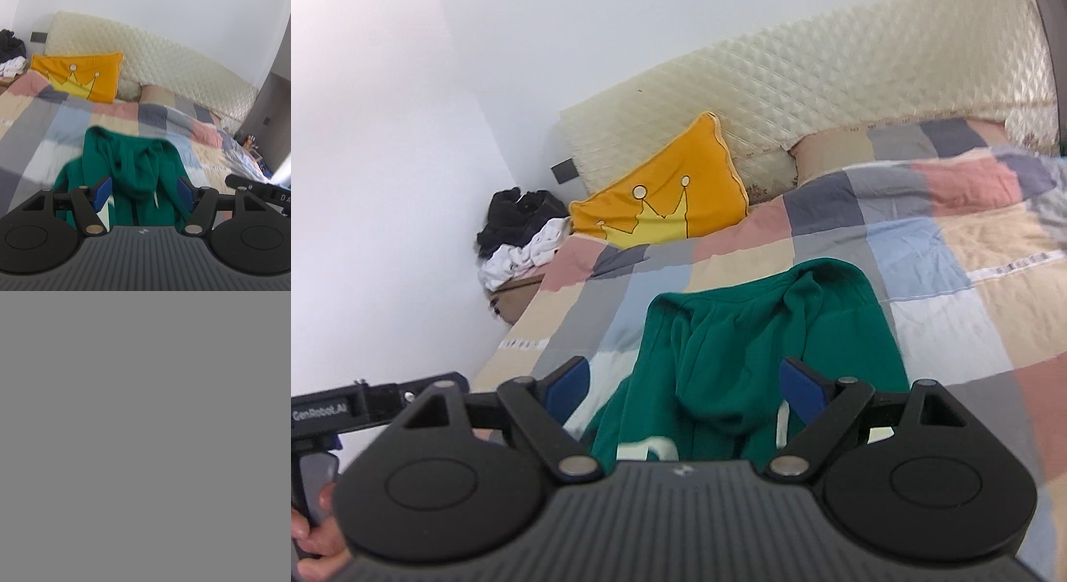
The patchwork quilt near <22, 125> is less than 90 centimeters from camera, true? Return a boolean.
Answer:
true
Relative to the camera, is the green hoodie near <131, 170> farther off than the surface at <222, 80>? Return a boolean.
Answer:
false
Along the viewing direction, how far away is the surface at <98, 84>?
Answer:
about 99.9 centimeters
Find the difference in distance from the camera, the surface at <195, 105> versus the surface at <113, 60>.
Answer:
about 25.9 centimeters
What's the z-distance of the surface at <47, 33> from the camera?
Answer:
about 98.3 centimeters
